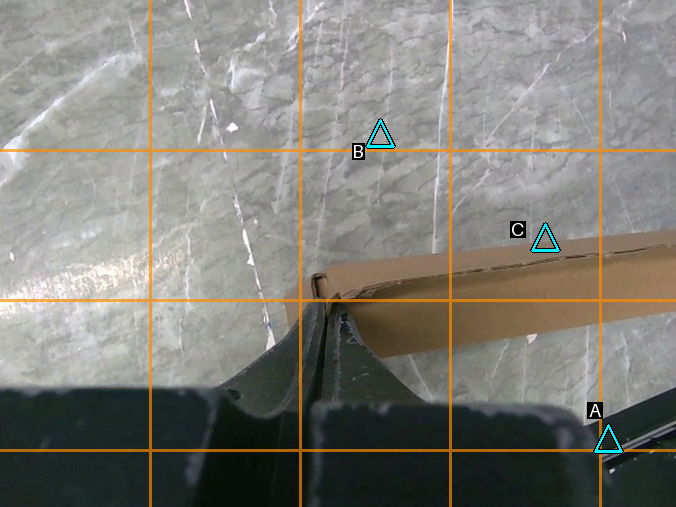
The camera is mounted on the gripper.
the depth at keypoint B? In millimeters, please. 310mm
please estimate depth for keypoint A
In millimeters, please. 320mm
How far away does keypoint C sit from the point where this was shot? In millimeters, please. 328mm
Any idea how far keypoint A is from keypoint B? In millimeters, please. 272mm
